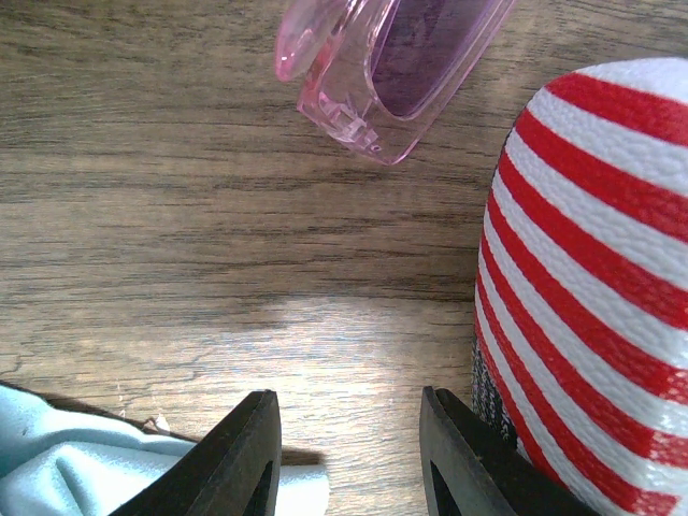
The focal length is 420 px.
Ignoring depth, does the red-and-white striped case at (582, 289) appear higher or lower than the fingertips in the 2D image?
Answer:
Higher.
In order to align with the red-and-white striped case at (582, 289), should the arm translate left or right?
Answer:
Right.
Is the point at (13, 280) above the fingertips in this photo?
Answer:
Yes.
